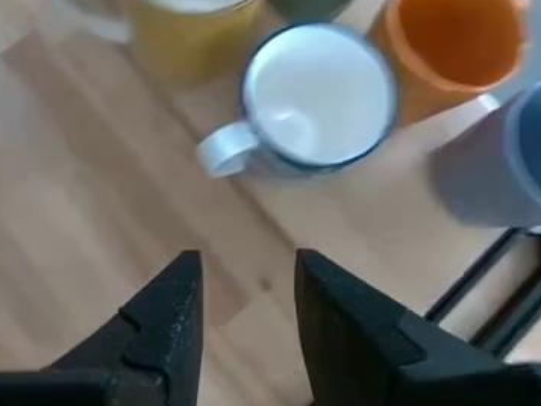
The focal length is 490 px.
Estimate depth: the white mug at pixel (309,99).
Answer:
33.2cm
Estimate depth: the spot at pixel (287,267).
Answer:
40.3cm
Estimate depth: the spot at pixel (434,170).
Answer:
39.4cm
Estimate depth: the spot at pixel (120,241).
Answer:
37.5cm
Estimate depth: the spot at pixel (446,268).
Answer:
38.7cm
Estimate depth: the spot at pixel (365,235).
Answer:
37.7cm
